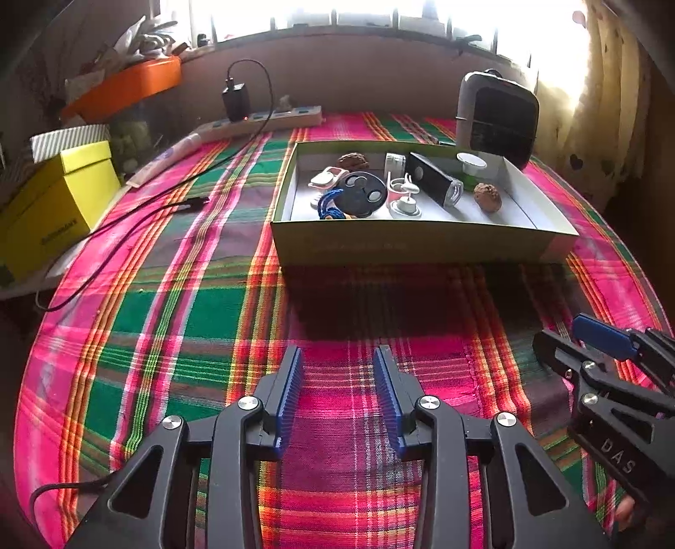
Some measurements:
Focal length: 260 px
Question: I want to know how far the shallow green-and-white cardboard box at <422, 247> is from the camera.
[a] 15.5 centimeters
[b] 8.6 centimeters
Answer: a

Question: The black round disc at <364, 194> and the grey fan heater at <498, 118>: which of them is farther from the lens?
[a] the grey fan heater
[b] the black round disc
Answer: a

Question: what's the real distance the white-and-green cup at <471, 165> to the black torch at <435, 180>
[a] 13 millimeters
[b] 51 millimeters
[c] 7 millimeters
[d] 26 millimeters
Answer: b

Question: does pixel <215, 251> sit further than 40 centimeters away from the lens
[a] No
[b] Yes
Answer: a

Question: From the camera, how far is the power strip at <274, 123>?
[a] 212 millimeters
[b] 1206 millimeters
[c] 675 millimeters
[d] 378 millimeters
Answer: d

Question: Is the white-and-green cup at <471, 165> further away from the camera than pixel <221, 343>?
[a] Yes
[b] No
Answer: a

